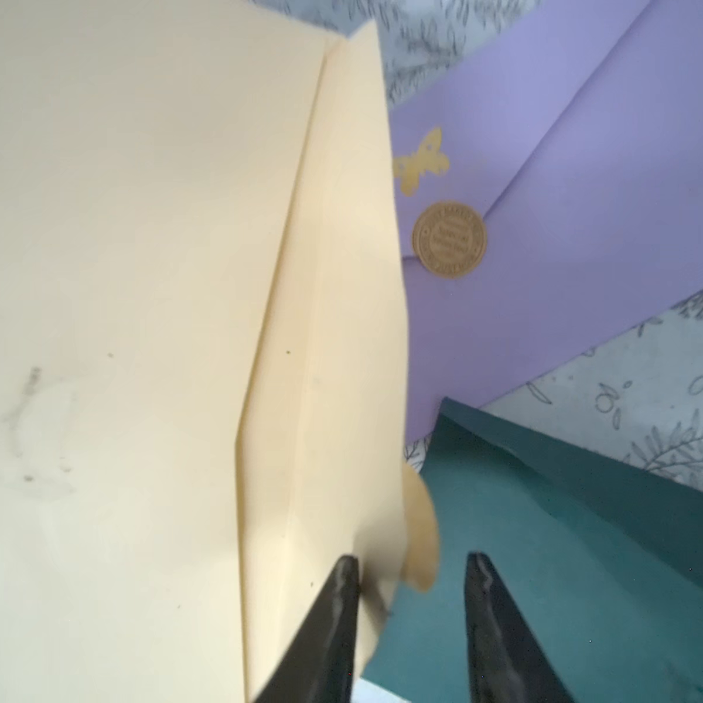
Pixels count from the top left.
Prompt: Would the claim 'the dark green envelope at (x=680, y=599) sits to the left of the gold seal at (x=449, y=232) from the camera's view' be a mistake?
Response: yes

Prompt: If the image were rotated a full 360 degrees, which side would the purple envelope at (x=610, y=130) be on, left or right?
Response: right

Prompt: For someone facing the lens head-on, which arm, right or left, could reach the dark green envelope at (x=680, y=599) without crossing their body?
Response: left

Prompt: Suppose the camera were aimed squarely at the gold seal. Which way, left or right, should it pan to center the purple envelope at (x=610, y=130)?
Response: right

